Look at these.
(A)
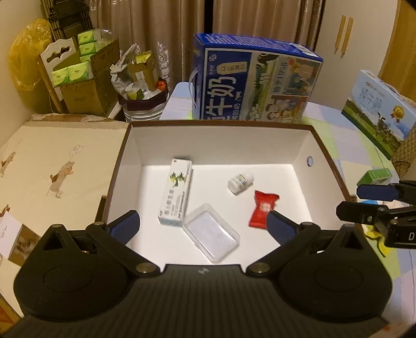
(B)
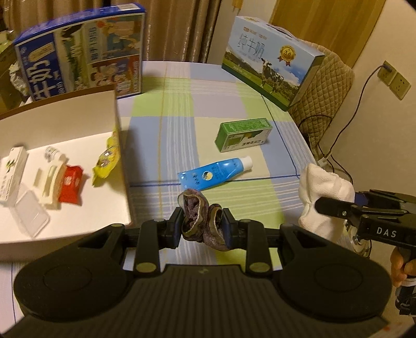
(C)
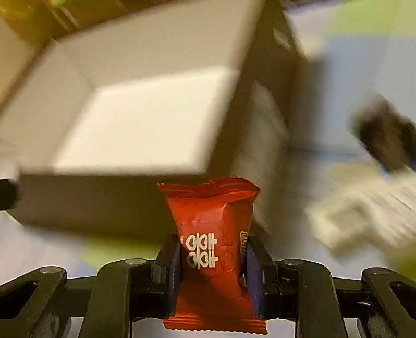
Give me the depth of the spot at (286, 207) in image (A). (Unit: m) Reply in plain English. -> Around 0.344 metres.
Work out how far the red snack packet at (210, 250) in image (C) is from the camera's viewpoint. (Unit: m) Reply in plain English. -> I'd say 0.131 metres.
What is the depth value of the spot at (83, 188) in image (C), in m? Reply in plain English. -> The depth is 0.272 metres.
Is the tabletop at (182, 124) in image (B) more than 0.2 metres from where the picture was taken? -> Yes.
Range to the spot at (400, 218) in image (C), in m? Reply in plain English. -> About 0.206 metres from the camera.
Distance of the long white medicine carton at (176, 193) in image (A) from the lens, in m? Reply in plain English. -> It's 0.326 metres away.
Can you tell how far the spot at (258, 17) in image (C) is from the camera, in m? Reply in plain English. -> The camera is 0.308 metres from the spot at (258, 17) in image (C).
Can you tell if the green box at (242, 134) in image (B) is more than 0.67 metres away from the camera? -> No.
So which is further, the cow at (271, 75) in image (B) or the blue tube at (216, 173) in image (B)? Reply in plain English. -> The cow lies farther out.
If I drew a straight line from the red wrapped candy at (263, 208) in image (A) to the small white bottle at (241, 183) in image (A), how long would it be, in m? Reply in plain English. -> They're about 0.063 metres apart.
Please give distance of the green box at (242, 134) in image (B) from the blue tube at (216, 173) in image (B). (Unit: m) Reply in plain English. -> Just about 0.094 metres.
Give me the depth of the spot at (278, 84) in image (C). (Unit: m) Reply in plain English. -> It's about 0.343 metres away.
